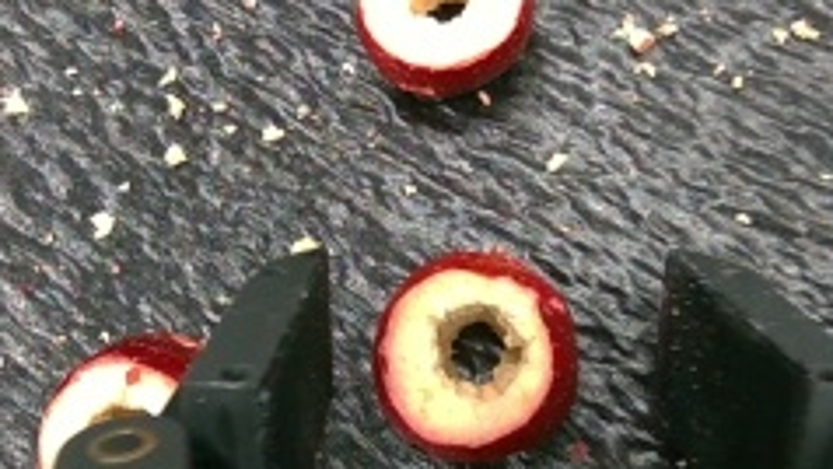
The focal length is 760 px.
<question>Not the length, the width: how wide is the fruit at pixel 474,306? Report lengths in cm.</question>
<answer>About 2.9 centimetres.</answer>
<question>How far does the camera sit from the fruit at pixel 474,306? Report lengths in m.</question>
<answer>About 0.109 metres.</answer>
